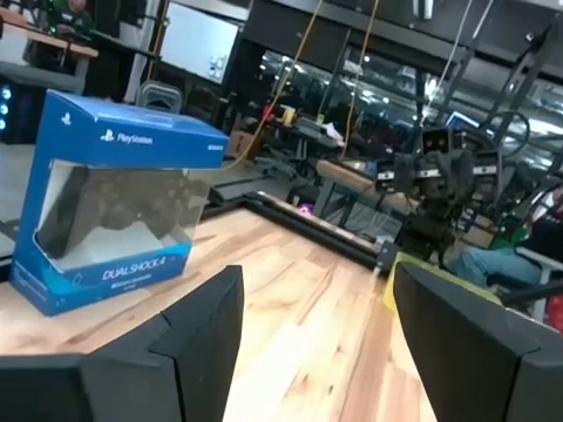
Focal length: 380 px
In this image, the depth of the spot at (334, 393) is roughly 37.1 centimetres.
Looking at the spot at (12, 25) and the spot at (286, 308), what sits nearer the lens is the spot at (286, 308).
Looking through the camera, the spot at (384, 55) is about 434.1 centimetres away.
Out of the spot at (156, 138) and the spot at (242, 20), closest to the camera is the spot at (156, 138).
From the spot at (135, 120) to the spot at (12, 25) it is 315.1 centimetres.
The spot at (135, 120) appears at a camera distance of 30.9 centimetres.
